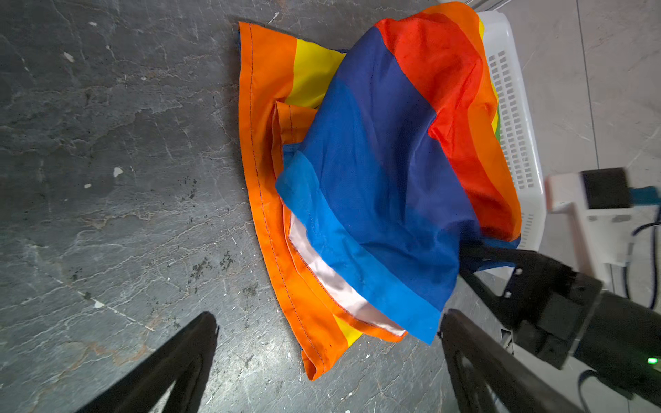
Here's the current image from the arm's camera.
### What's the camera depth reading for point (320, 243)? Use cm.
17.6 cm

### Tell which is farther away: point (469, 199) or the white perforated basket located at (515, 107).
the white perforated basket located at (515, 107)

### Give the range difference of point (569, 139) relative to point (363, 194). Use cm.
26.9 cm

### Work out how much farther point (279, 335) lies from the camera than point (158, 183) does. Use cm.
4.6 cm

